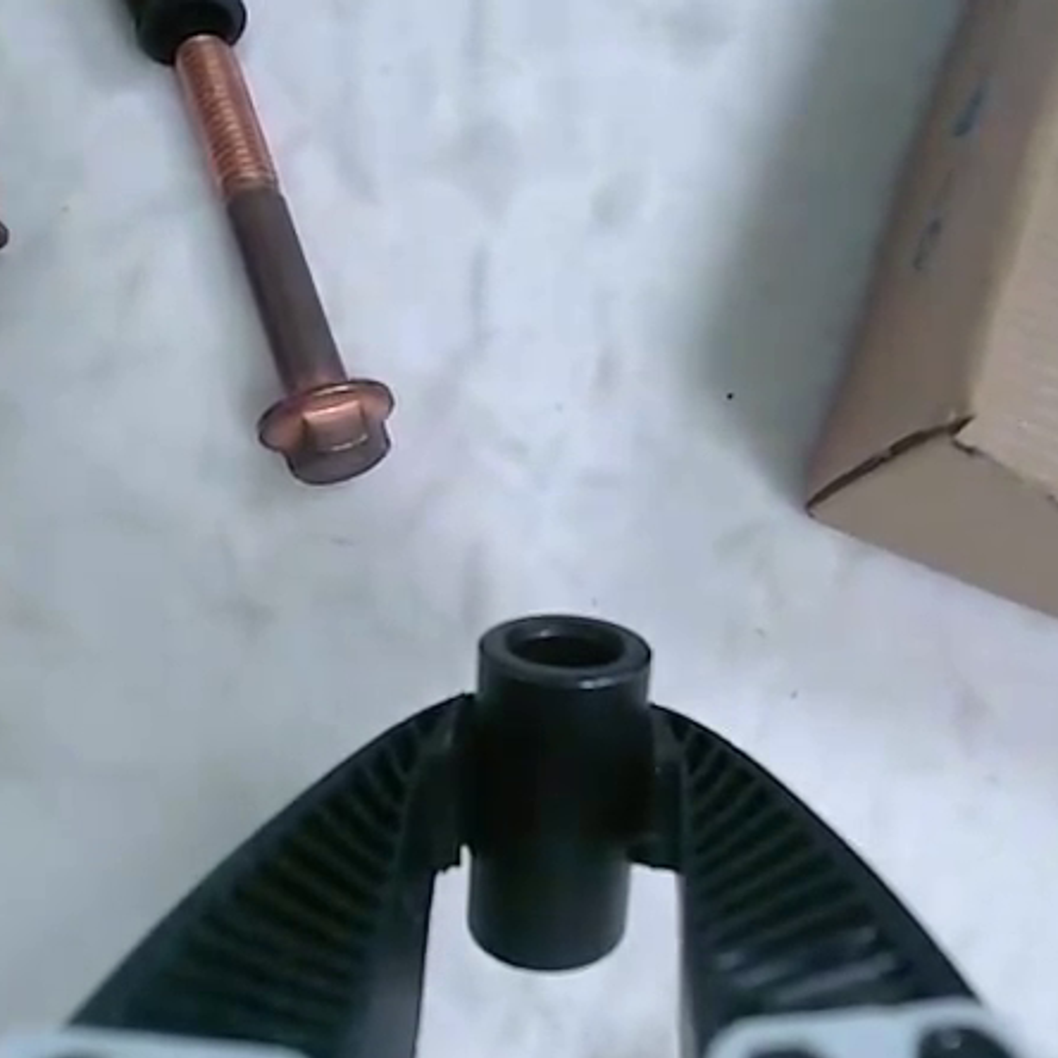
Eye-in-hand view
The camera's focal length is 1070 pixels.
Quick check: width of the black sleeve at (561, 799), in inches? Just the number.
0.9
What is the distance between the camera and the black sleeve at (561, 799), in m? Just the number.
0.119
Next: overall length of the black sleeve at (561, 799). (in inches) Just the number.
1.6
